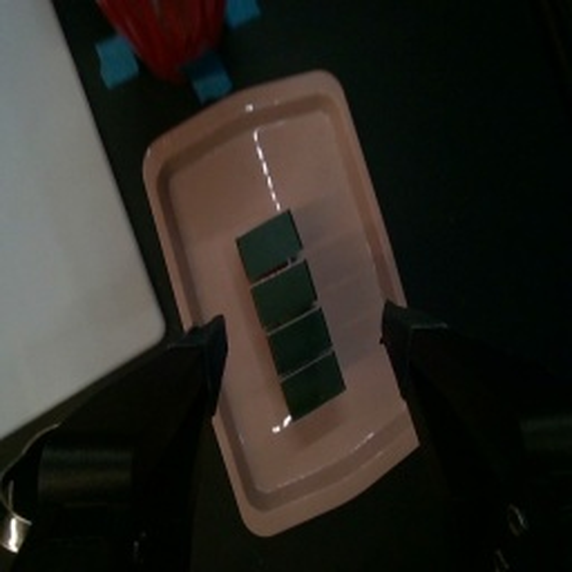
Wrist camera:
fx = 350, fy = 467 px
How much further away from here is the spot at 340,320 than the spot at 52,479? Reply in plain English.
Close to 18.8 cm.
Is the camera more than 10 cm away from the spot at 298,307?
Yes
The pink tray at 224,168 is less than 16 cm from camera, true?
No
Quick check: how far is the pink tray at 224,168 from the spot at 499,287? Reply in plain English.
About 22.9 cm.
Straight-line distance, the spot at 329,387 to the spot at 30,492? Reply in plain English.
Just about 20.3 cm.
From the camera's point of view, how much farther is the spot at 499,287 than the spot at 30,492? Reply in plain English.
by 5.5 cm
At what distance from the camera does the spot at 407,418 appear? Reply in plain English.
It's about 26.5 cm away.
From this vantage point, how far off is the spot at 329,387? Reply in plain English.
22.6 cm or so.
